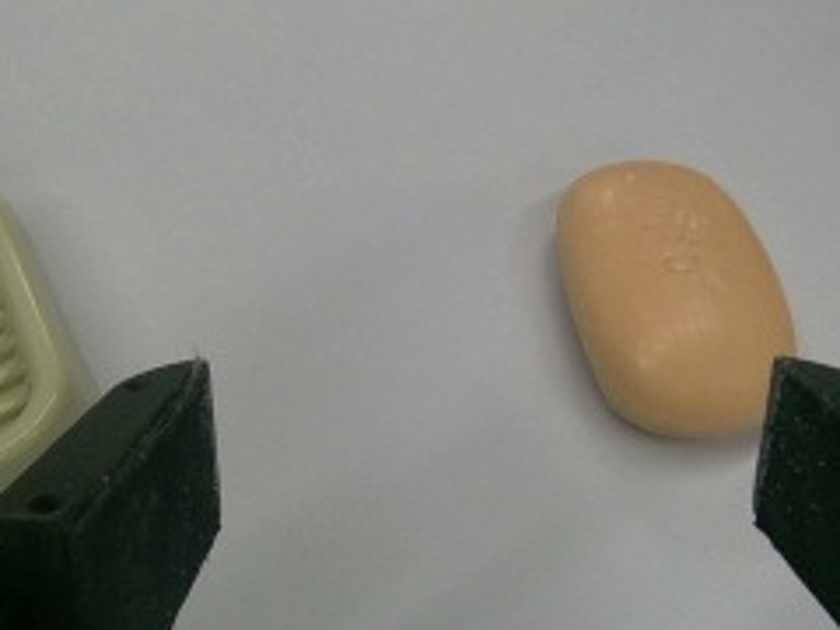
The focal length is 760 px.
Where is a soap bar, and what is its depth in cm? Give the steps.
Pixel: (673, 295)
Opposite edges: (575, 328), (773, 269)
Span in pixels = sqrt((773 - 575)^2 + (328 - 269)^2) = 207 px
True span ≈ 5.5 cm
Distance = focal length * true span / span in pixels = 760 * 5.5 / 207 = 20.2 cm
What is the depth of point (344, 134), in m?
0.266
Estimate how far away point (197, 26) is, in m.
0.303
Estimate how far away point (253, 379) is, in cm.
20.8
